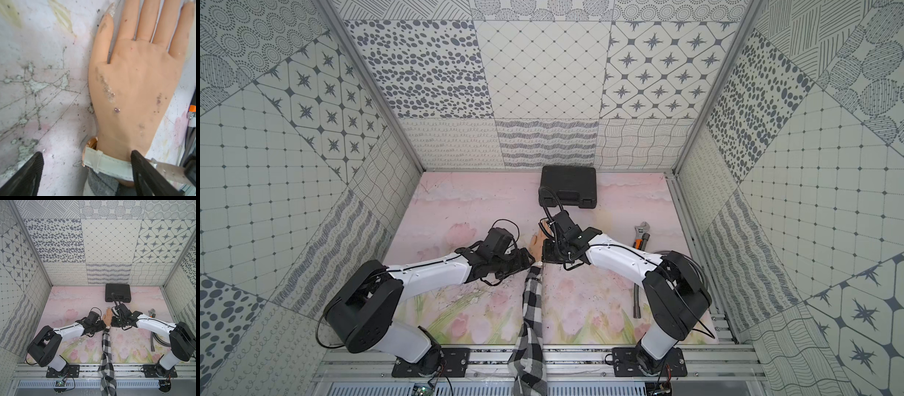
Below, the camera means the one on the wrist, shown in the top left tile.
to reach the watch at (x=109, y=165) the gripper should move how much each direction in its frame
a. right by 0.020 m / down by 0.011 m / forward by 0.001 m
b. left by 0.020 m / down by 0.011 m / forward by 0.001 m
a

